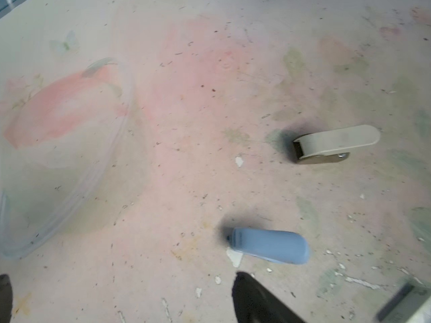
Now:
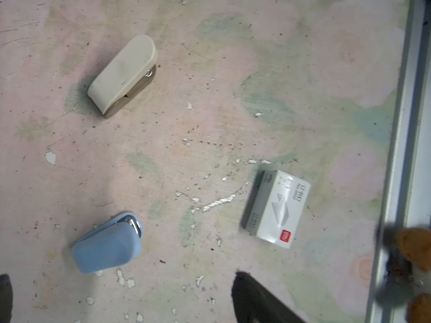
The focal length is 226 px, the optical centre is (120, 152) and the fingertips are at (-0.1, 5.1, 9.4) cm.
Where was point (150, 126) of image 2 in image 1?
[324, 189]
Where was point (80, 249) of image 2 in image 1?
[251, 229]
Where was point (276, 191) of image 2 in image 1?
[430, 305]
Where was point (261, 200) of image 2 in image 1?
[410, 306]
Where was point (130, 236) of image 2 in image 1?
[302, 245]
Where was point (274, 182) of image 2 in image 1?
[429, 297]
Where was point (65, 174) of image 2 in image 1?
[244, 178]
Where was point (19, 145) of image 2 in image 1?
[221, 139]
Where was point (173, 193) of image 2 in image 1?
[324, 248]
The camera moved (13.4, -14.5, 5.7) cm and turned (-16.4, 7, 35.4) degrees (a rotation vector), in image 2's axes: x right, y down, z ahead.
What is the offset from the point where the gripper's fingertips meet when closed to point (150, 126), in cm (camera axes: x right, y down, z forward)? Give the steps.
Same point in image 1: (324, 189)
Lens distortion: small
Without the rotation = (324, 189) rotated by (16.4, -7, -35.4) degrees = (257, 13)
Disparity in y = 13 - 126 = -113 px
Pixels from centre = 13 - 152 = -139 px
Depth = (focal length * move down - pixels from centre * move ahead) / disparity = (226 * (-14.5) - (-139) * 5.7) / (-113) = (-3277 - (-792.3)) / (-113) = -2484.7 / (-113) = 22.0 cm
Right of the camera = (x - centre x) * depth / focal length = (150 - 120) * 22.0 / 226 = 2.9 cm
Down from the camera = (y - centre y) * depth / focal length = (126 - 152) * 22.0 / 226 = -2.5 cm
From the fingertips = (right, down, depth) - fingertips = (2.9, -2.5, 22.0) - (-0.1, 5.1, 9.4) = (3.0, -7.6, 12.6) cm
Between the fingers? no
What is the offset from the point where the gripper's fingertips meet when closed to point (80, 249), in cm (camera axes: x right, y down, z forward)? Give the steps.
Same point in image 1: (251, 229)
Lens distortion: small
Without the rotation = (251, 229) rotated by (16.4, -7, -35.4) degrees = (217, 88)
Disparity in y = 88 - 249 = -161 px
Pixels from centre = 88 - 152 = -64 px
Depth = (focal length * move down - pixels from centre * move ahead) / disparity = (226 * (-14.5) - (-64) * 5.7) / (-161) = (-3277 - (-364.8)) / (-161) = -2912.2 / (-161) = 18.1 cm
Right of the camera ~ -3.2 cm
Down from the camera ~ 7.2 cm
From the fingertips = (right, down, depth) - fingertips = (-3.2, 7.2, 18.1) - (-0.1, 5.1, 9.4) = (-3.1, 2.1, 8.7) cm
Between the fingers? no
